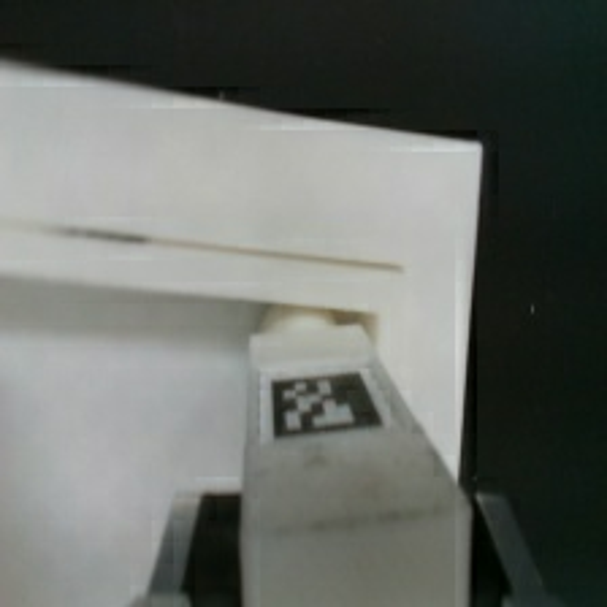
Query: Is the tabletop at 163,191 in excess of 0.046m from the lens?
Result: yes
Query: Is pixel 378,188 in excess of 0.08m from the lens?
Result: yes
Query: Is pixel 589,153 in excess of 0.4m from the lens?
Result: no
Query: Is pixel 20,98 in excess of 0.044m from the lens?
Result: yes
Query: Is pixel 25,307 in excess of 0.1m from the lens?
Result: yes
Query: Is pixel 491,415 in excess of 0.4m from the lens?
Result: no
